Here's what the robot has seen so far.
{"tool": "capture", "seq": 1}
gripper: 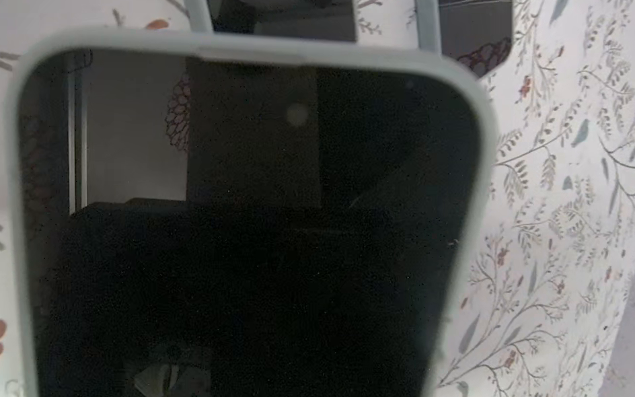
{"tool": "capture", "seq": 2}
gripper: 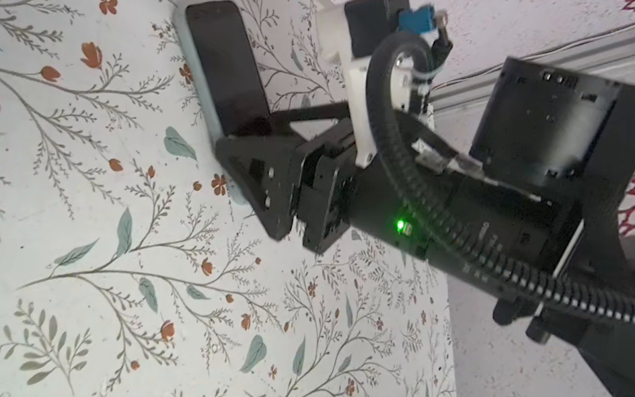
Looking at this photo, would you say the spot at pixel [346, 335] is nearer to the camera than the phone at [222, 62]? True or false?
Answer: false
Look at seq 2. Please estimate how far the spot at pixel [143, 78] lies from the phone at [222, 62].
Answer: approx. 76 millimetres
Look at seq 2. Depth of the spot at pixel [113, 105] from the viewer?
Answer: approx. 265 millimetres
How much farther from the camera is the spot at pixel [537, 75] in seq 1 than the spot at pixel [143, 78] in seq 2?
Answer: 64 millimetres
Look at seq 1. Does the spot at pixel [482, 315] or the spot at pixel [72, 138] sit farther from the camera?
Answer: the spot at pixel [482, 315]
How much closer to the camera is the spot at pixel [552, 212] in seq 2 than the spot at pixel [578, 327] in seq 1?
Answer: 285 millimetres
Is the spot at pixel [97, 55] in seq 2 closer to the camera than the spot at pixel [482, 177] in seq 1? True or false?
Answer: false
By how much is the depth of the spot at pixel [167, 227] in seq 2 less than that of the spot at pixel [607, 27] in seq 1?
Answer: 133 millimetres
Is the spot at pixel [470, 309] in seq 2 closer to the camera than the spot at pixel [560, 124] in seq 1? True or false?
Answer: false
